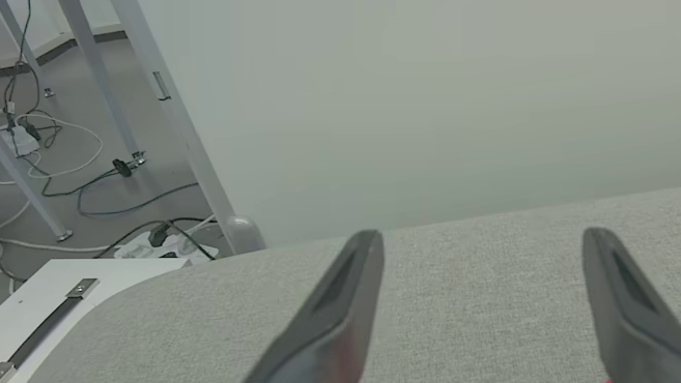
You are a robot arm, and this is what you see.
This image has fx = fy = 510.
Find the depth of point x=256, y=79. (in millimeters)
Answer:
I'd estimate 624mm.
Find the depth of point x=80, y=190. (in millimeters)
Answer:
I'd estimate 1574mm.
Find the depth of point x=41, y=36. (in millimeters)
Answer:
I'd estimate 2782mm.
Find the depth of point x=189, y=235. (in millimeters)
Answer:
I'd estimate 1133mm.
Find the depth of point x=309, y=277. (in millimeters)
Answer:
I'd estimate 417mm.
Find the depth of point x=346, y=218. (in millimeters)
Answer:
I'd estimate 722mm.
